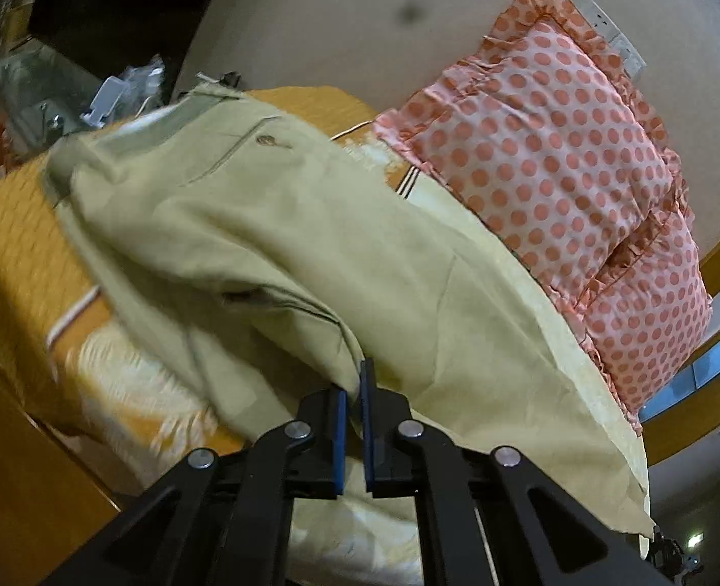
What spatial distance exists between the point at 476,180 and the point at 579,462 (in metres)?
0.403

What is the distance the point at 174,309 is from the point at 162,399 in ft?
0.136

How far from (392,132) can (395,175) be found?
0.467ft

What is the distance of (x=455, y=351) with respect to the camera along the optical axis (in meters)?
0.171

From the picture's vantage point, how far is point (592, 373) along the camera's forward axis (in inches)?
17.66

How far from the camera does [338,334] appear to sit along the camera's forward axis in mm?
111

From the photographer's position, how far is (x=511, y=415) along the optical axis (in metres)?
0.174

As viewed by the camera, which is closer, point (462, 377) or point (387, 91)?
point (462, 377)

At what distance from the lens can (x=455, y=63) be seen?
0.439 metres

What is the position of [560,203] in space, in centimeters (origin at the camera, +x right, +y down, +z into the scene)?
(32.8, -14.5, 41.9)

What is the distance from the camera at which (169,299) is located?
12.3 centimetres

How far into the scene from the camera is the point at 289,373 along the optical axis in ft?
0.428

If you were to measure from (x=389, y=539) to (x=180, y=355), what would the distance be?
131mm

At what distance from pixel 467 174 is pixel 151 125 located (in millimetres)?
422

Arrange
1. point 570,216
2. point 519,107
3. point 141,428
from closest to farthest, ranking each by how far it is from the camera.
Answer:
point 141,428, point 519,107, point 570,216

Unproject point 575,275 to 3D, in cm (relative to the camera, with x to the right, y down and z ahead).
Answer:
(38.9, -3.2, 46.6)

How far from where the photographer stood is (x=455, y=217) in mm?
404

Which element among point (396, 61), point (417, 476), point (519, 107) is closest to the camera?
point (417, 476)

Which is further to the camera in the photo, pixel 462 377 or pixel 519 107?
pixel 519 107

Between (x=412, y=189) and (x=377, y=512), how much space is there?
0.346 metres

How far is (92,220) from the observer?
115 mm

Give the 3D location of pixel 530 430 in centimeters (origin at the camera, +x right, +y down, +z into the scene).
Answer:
(11.7, 9.3, 17.6)

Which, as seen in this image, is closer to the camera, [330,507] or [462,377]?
[330,507]
